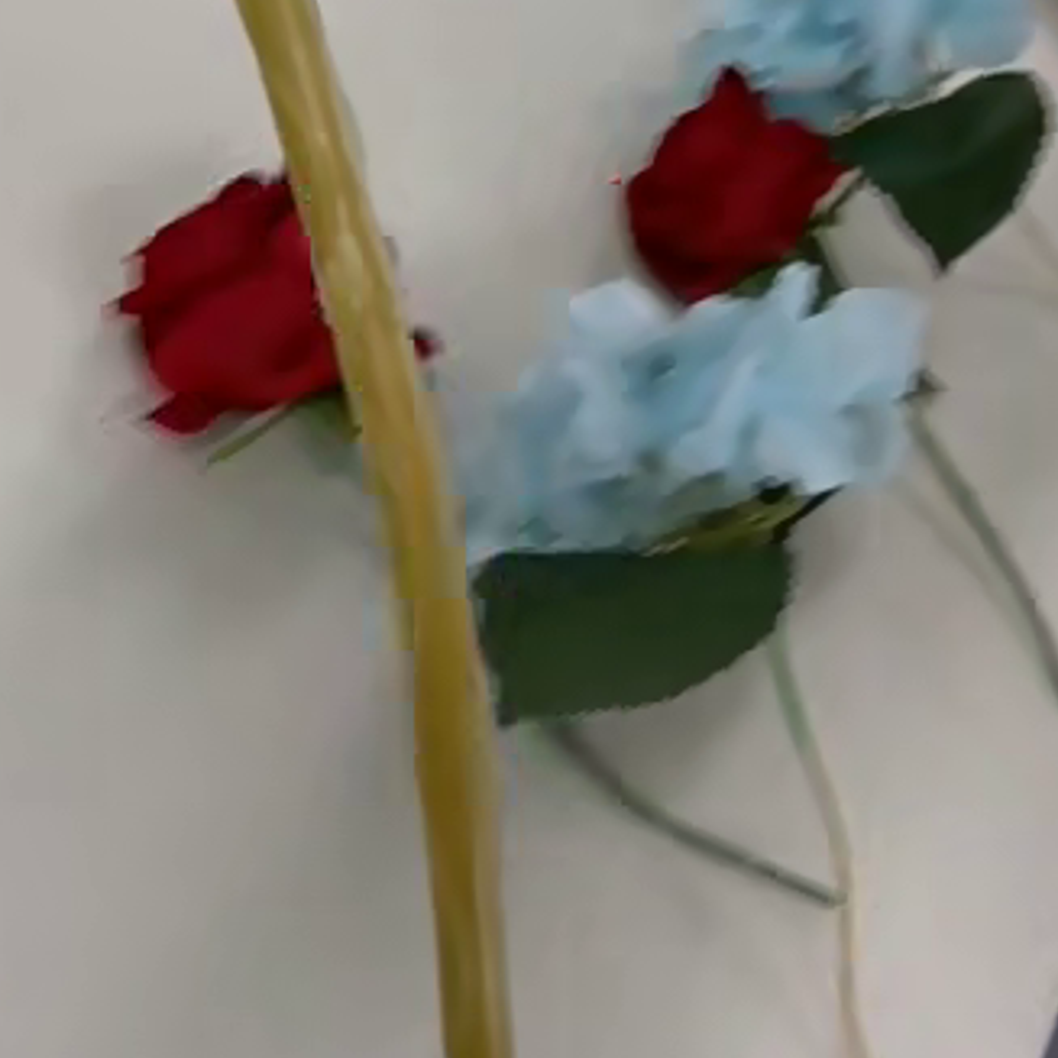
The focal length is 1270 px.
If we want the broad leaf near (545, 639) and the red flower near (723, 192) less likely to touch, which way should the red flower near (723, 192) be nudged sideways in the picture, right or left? right
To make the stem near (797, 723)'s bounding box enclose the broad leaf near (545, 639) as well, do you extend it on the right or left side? left
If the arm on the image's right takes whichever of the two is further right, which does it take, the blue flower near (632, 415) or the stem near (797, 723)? the stem
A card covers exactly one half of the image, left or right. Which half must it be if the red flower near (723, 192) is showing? left
